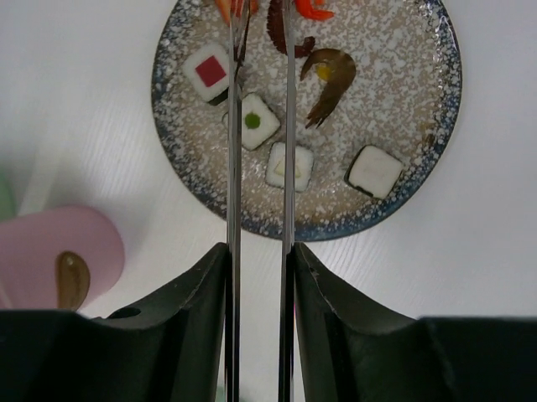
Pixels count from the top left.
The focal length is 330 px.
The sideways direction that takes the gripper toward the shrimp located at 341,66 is right.
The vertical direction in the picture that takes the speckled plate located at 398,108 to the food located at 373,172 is down.
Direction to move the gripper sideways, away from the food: left.
